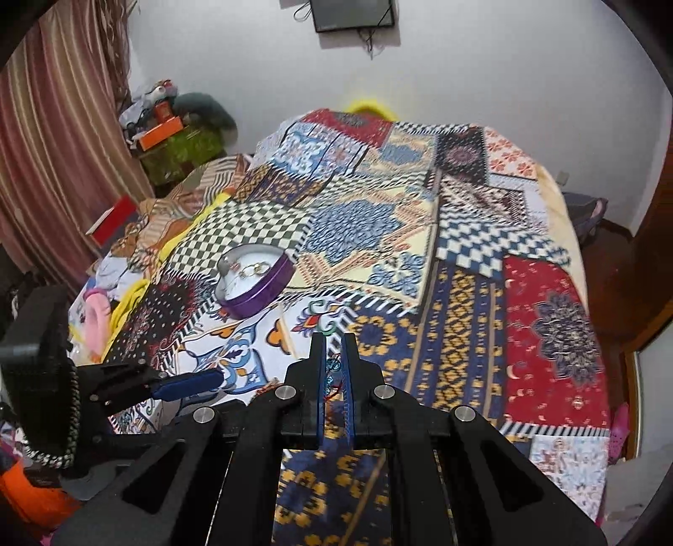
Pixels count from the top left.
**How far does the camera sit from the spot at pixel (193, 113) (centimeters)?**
119.8 cm

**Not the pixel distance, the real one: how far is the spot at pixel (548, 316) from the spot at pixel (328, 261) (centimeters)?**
26.7 cm

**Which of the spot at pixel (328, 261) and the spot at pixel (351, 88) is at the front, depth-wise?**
The spot at pixel (328, 261)

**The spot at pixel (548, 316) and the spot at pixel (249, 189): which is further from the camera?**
The spot at pixel (249, 189)

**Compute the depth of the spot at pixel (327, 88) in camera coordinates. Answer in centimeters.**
115.0 cm

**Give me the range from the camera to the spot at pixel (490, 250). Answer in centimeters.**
26.5 cm

